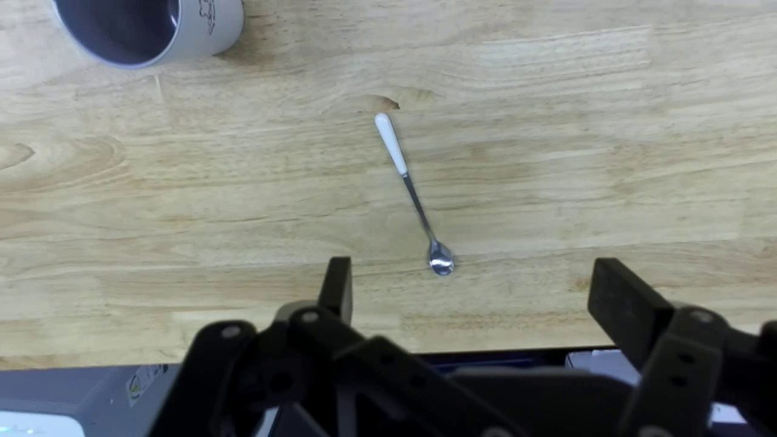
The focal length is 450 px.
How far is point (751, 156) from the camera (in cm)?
41.1
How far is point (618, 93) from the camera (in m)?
0.397
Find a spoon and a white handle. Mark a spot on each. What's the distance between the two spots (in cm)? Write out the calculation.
Spoon: pixel (441, 258), depth ≈ 45.1 cm
White handle: pixel (384, 126), depth ≈ 41.1 cm
Difference in the image plane ≈ 13.8 cm
Depth difference = 45.1 - 41.1 = 4.0 cm
Total distance = √(difference in the image plane² + depth difference²) = √(13.8² + 4.0²) = 14.4 cm
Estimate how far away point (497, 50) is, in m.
0.389
